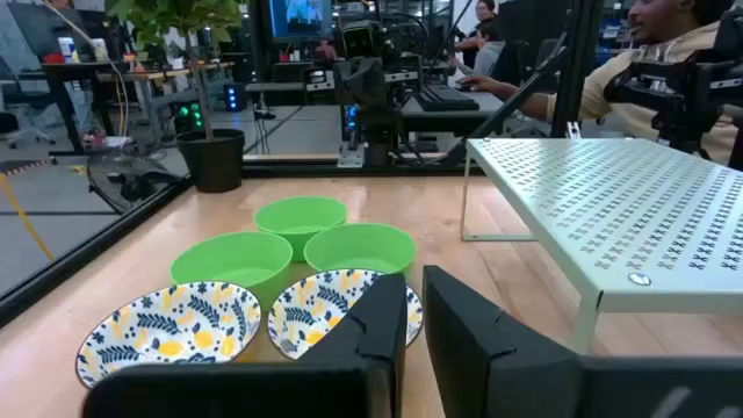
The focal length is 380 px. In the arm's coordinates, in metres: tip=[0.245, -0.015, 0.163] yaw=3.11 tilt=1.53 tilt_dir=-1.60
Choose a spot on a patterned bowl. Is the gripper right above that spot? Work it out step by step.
Patterned bowl: at (189, 324)
Spot straight below the gripper: below the image
Offset right in the image ≈ -0.169 m
Offset up in the image ≈ 0.166 m
Image right, in the arm's axes = (cos(yaw), sin(yaw)) = (cos(3.11), sin(3.11)) = (-1.000, 0.032)
Image up, in the arm's axes = (-sin(yaw), cos(yaw)) = (-0.032, -1.000)
Move = offset right × image right + offset up × image up = -0.169 × (-1.000, 0.032) + 0.166 × (-0.032, -1.000) = (0.164, -0.171) m
Goal = tip + move = (0.245, -0.015) + (0.164, -0.171) = (0.409, -0.186) m
Distance to move = √(0.164² + (-0.171)²) = 0.237 m
Lined up (within 0.02 m)? 0.237 ≥ 0.02, so no
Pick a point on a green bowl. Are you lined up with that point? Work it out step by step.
Green bowl: at (244, 259)
Spot straight below the gripper: below the image
Offset right in the image ≈ -0.160 m
Offset up in the image ≈ 0.281 m
Image right, in the arm's axes = (cos(yaw), sin(yaw)) = (cos(3.11), sin(3.11)) = (-1.000, 0.032)
Image up, in the arm's axes = (-sin(yaw), cos(yaw)) = (-0.032, -1.000)
Move = offset right × image right + offset up × image up = -0.160 × (-1.000, 0.032) + 0.281 × (-0.032, -1.000) = (0.151, -0.286) m
Goal = tip + move = (0.245, -0.015) + (0.151, -0.286) = (0.396, -0.301) m
Distance to move = √(0.151² + (-0.286)²) = 0.323 m
Lined up (within 0.02 m)? 0.323 ≥ 0.02, so no
